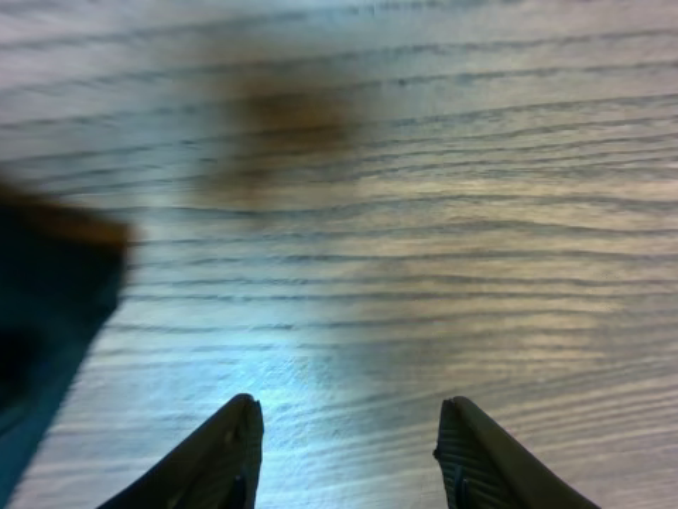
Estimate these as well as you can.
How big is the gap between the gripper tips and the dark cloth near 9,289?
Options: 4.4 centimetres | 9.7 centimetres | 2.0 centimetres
9.7 centimetres
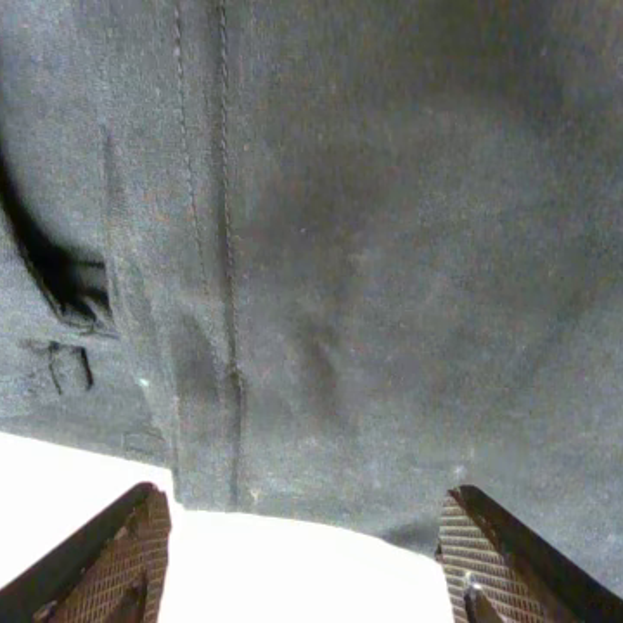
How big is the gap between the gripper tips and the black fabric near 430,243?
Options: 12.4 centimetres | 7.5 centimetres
7.5 centimetres
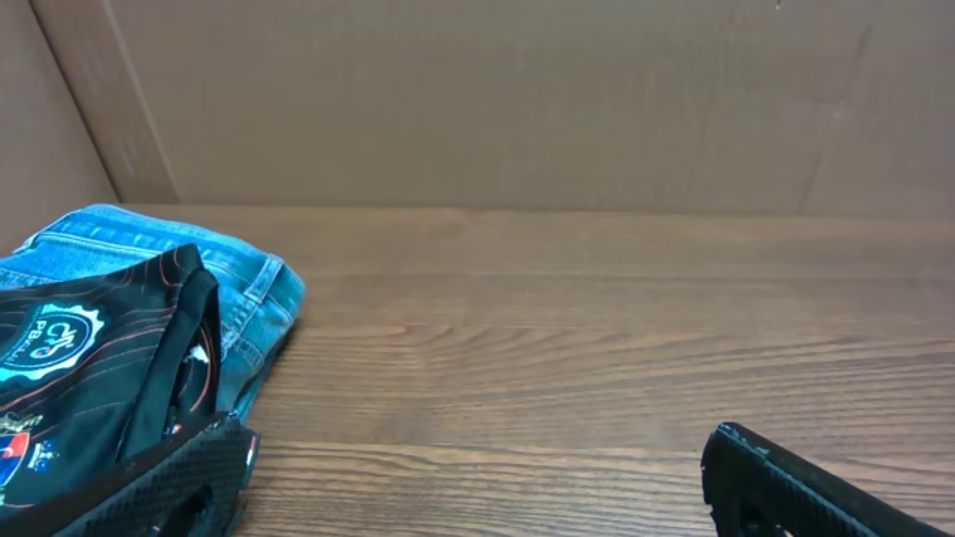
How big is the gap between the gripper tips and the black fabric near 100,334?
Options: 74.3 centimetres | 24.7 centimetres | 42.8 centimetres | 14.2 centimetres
24.7 centimetres
